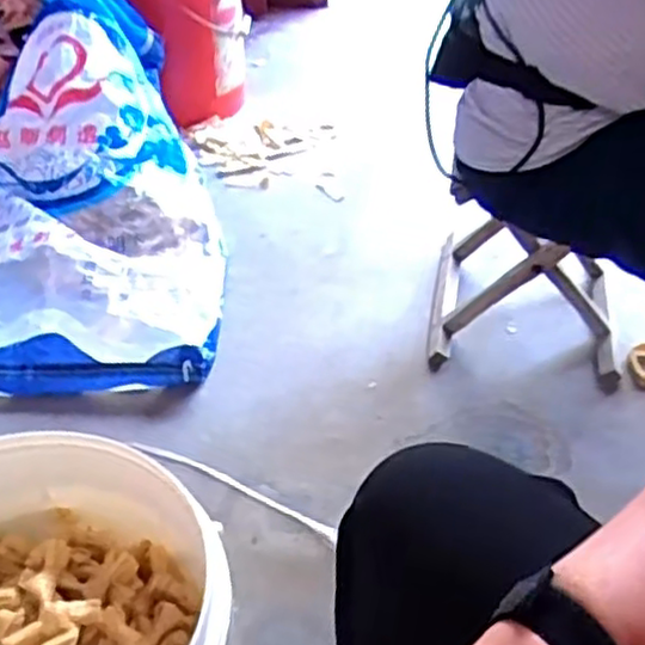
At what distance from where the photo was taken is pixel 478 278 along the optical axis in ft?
4.55

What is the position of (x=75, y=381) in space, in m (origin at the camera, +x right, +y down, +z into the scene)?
(-0.354, 0.085, 1.165)

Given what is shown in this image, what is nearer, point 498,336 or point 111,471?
point 111,471

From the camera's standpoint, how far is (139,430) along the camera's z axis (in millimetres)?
1121

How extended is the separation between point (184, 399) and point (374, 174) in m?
0.57

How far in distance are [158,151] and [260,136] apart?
0.34 metres

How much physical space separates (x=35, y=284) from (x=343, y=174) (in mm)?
697

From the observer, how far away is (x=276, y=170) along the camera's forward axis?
1.65 m

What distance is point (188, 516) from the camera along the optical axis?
61.8cm

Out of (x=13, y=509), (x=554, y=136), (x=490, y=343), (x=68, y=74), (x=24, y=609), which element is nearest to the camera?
(x=24, y=609)

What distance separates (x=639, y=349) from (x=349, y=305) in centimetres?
43.4

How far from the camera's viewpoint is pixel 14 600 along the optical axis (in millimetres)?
622

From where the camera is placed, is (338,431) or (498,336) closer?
(338,431)

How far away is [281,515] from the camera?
1.01m

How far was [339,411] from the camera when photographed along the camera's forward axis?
1.13m

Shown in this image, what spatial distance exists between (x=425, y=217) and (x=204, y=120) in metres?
0.60

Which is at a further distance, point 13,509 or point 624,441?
point 624,441

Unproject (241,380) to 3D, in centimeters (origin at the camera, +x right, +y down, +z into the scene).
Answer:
(-11.6, 8.4, 117.7)

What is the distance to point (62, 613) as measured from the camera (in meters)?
0.59

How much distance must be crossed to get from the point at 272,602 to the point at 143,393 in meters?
0.37

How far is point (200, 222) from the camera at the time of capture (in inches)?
56.43

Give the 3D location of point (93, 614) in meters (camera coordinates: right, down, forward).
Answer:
(-0.173, 0.221, 0.609)

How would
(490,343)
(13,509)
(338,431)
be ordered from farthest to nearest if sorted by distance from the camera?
(490,343), (338,431), (13,509)
